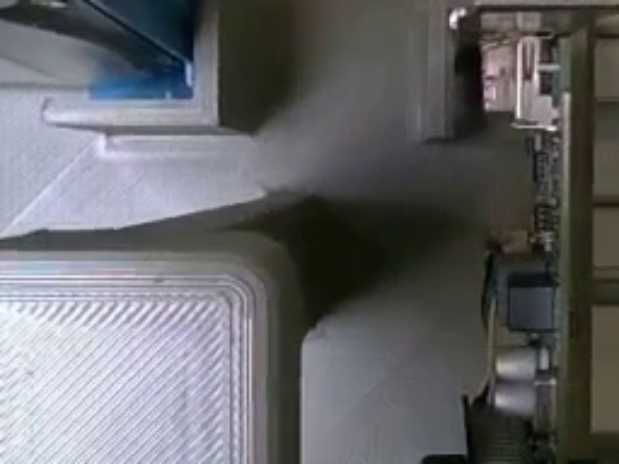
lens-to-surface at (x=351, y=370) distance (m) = 0.221
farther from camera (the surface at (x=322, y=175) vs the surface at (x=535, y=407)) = surface at (x=322, y=175)
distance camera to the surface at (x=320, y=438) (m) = 0.222
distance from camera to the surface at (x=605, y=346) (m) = 0.220
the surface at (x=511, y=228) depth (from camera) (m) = 0.216
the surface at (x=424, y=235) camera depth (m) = 0.218
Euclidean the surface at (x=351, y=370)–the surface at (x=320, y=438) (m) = 0.017
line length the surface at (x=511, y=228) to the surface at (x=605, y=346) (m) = 0.037
